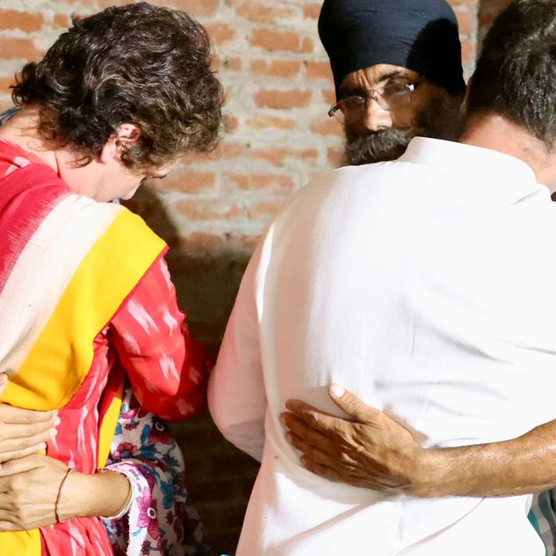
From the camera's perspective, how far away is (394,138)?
6.50 feet

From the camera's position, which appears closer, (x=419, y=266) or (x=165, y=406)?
(x=419, y=266)

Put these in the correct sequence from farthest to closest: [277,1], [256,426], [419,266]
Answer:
[277,1] > [256,426] > [419,266]

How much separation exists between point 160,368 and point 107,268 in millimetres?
209

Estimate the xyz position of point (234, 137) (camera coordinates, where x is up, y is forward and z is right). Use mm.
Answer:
(415, 2697, -128)

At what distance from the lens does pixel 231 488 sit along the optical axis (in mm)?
2779

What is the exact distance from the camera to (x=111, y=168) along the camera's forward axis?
157 centimetres

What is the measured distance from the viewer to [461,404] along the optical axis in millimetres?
1283

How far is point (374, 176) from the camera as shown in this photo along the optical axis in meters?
1.31

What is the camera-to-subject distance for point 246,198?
2733 mm

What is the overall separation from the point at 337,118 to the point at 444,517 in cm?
166

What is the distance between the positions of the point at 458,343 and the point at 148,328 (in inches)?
20.0

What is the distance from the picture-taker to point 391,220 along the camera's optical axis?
1263 millimetres

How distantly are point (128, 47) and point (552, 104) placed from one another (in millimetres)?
687

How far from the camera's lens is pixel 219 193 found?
2692mm

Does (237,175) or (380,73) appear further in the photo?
(237,175)

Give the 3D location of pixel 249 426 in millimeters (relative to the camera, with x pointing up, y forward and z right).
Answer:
(-257, 1546, -50)

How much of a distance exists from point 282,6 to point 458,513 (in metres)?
1.81

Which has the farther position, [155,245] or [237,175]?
[237,175]

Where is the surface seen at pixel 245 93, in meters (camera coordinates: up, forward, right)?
(0.54, 2.70, -0.10)

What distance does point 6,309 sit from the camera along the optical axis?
1.37 meters

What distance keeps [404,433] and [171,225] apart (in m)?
1.49

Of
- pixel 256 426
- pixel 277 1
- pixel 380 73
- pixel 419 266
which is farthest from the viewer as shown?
pixel 277 1
